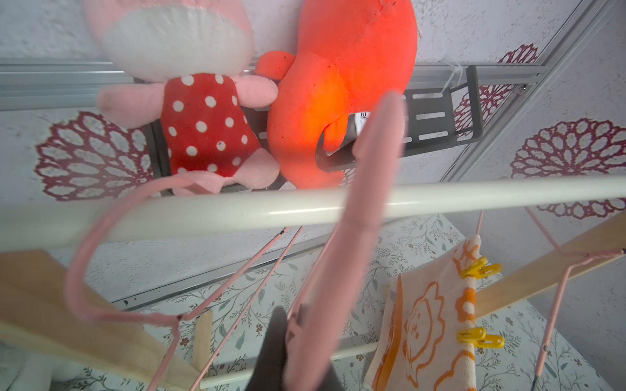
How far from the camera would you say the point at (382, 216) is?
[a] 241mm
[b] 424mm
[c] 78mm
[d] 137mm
[c]
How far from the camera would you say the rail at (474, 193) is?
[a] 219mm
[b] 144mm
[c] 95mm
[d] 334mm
[c]
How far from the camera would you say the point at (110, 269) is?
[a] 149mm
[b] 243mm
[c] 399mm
[c]
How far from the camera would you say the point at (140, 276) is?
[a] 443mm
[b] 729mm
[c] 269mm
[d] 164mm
[a]
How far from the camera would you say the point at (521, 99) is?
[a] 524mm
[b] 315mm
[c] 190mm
[a]
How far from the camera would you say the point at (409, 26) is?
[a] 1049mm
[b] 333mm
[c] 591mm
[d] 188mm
[d]
